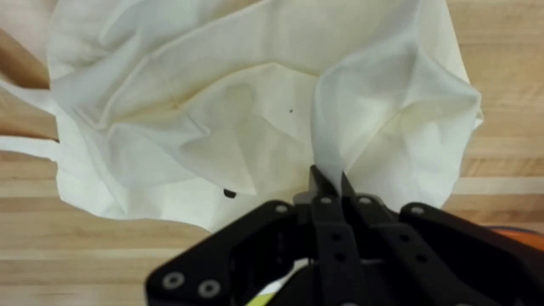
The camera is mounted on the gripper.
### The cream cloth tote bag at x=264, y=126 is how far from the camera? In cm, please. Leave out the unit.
22

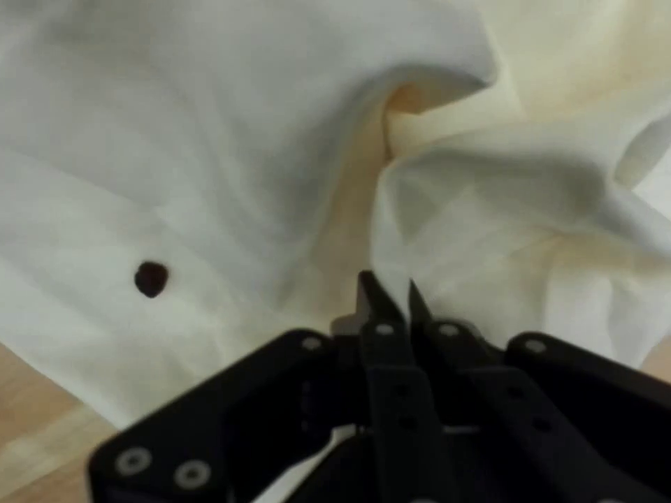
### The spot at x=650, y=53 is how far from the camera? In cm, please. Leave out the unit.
19

